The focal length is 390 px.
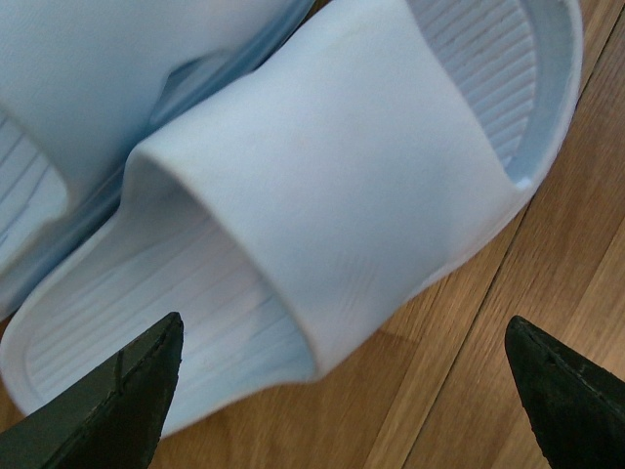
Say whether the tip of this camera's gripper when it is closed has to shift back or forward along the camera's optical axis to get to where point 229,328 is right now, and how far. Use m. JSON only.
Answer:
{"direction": "forward", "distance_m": 0.054}

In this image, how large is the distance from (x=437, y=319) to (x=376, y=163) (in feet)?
0.323

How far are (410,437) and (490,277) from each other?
0.271ft

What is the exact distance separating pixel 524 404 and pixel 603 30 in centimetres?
12.7

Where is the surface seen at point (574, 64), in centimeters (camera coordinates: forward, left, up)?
(11.3, -7.7, 5.1)

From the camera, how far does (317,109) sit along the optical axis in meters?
0.091

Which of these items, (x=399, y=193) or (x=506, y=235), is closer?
(x=399, y=193)

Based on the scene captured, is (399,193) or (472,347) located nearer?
(399,193)

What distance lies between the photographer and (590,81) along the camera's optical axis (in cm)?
13.9

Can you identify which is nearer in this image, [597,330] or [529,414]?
[529,414]

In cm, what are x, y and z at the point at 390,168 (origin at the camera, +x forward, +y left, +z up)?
(9.4, -1.9, 1.7)

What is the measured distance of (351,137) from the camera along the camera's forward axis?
0.092m

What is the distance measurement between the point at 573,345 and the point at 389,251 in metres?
0.120

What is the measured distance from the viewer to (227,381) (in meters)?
0.154

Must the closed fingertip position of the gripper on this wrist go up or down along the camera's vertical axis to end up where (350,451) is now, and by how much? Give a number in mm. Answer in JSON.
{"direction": "down", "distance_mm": 77}

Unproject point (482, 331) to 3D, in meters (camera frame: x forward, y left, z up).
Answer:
(0.166, -0.073, -0.040)

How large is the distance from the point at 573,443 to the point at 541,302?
0.096m

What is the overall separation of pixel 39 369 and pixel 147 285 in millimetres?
57

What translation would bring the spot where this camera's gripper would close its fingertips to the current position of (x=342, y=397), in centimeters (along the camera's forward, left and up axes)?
(7.6, -0.6, -4.9)

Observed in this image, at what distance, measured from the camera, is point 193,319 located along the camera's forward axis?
0.152 metres

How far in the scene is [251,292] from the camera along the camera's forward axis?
0.151m

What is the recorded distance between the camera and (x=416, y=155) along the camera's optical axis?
95 millimetres

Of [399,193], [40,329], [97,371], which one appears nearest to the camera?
[97,371]

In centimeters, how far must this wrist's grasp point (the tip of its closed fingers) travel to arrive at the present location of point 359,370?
8.3

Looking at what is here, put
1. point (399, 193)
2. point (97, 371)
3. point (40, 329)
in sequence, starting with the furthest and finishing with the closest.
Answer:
point (40, 329)
point (399, 193)
point (97, 371)

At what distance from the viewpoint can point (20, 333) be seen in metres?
0.144

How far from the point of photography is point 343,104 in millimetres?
92
